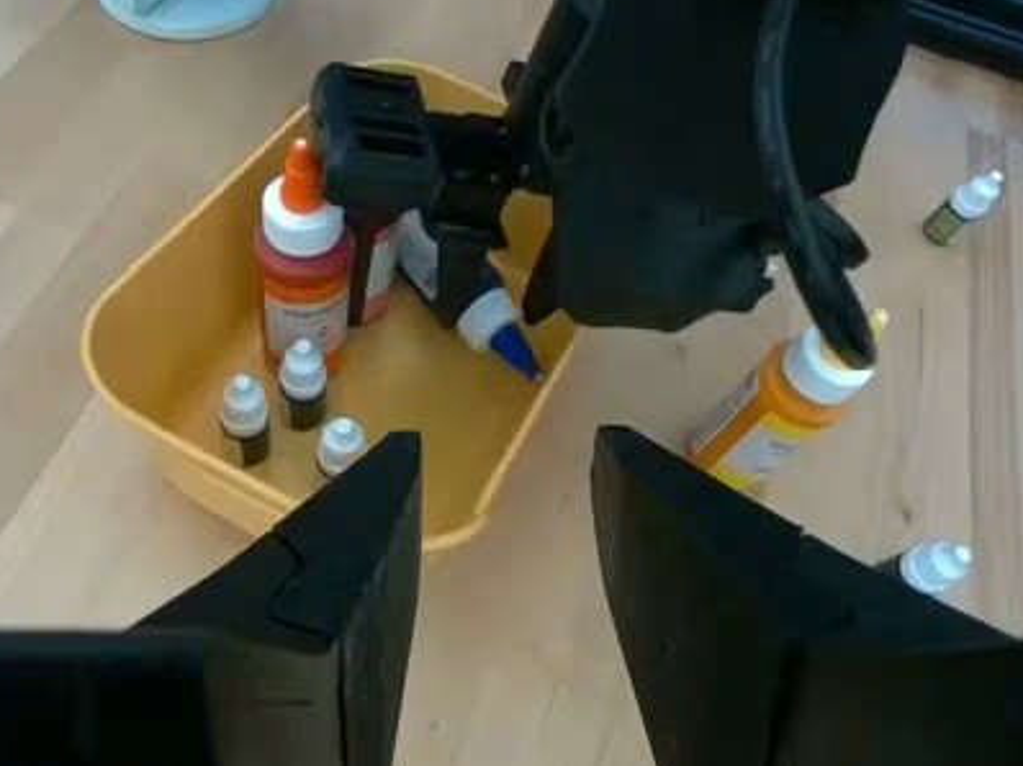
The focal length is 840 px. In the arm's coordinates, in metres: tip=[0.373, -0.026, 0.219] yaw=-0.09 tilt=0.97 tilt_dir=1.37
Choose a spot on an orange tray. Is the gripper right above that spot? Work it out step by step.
Orange tray: at (160, 381)
Where the gripper would land: (367, 746)
Gap right in the picture ≈ -0.087 m
Gap up in the picture ≈ 0.117 m
Picture right, in the arm's axes = (cos(yaw), sin(yaw)) = (cos(-0.09), sin(-0.09)) = (0.996, -0.090)
Picture up, in the arm's axes = (-sin(yaw), cos(yaw)) = (0.090, 0.996)
Move = gap right × picture right + gap up × picture up = -0.087 × (0.996, -0.090) + 0.117 × (0.090, 0.996) = (-0.076, 0.124) m
Goal = tip + move = (0.373, -0.026) + (-0.076, 0.124) = (0.297, 0.098) m
Length of the move = √((-0.076)² + 0.124²) = 0.145 m
Lined up (within 0.02 m)? 0.145 ≥ 0.02, so no
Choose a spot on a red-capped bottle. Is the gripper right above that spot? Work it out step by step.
Red-capped bottle: at (296, 271)
Where the gripper would land: (367, 746)
Gap right in the picture ≈ -0.038 m
Gap up in the picture ≈ 0.134 m
Picture right, in the arm's axes = (cos(yaw), sin(yaw)) = (cos(-0.09), sin(-0.09)) = (0.996, -0.090)
Picture up, in the arm's axes = (-sin(yaw), cos(yaw)) = (0.090, 0.996)
Move = gap right × picture right + gap up × picture up = -0.038 × (0.996, -0.090) + 0.134 × (0.090, 0.996) = (-0.026, 0.137) m
Goal = tip + move = (0.373, -0.026) + (-0.026, 0.137) = (0.347, 0.111) m
Length of the move = √((-0.026)² + 0.137²) = 0.139 m
Lined up (within 0.02 m)? 0.139 ≥ 0.02, so no
